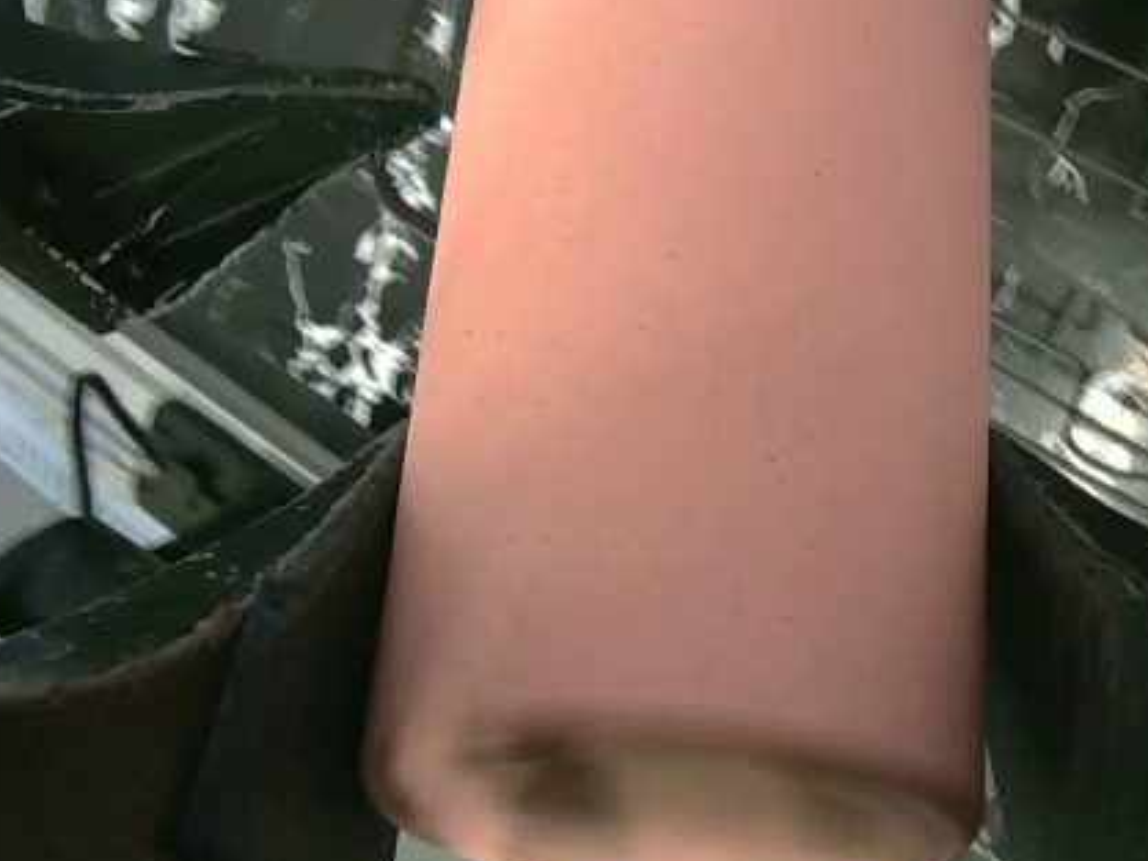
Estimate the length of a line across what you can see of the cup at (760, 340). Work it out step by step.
Physical span ≈ 6.5 cm
Endpoints: (424, 337), (985, 343)
Span in pixels = √((985 − 424)² + (343 − 337)²) = 561 px
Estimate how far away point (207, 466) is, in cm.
55.6
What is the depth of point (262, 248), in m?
0.516
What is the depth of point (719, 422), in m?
0.103
